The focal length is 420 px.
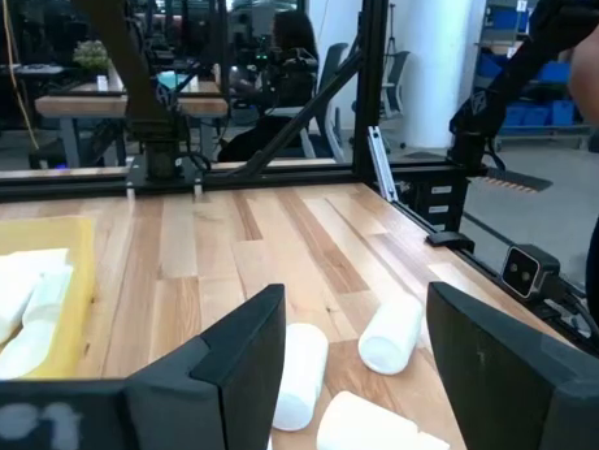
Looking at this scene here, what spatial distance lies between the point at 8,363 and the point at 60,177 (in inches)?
21.99

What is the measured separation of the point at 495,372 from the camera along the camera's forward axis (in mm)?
70

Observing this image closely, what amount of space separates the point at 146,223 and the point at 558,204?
10.658 feet

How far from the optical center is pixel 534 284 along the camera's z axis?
1.344 ft

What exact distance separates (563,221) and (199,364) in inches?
126.62

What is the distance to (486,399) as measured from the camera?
73mm

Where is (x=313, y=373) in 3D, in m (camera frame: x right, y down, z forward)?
(0.010, 0.102, 0.288)

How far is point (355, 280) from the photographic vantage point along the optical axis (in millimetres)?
472

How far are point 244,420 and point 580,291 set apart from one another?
1.439 ft

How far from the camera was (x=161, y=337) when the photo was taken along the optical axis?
376 mm

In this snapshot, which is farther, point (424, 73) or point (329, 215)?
point (424, 73)

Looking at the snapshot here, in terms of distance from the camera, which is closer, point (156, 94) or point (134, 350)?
point (134, 350)

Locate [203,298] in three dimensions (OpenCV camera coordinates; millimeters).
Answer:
(-97, 75, 434)

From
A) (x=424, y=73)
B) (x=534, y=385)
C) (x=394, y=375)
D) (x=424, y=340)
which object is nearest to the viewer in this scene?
(x=534, y=385)

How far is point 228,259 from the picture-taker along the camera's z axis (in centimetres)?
51.6

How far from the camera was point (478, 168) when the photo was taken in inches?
34.79

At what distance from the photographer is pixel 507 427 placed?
2.63 inches

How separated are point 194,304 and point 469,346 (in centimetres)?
37.3

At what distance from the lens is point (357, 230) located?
60.0 centimetres

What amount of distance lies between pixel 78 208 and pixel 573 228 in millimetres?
2877

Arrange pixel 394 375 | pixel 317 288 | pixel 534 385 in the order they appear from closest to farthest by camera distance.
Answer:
pixel 534 385, pixel 394 375, pixel 317 288

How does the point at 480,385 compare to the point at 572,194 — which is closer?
the point at 480,385

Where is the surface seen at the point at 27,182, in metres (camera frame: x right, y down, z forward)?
(-0.471, -0.073, 0.753)
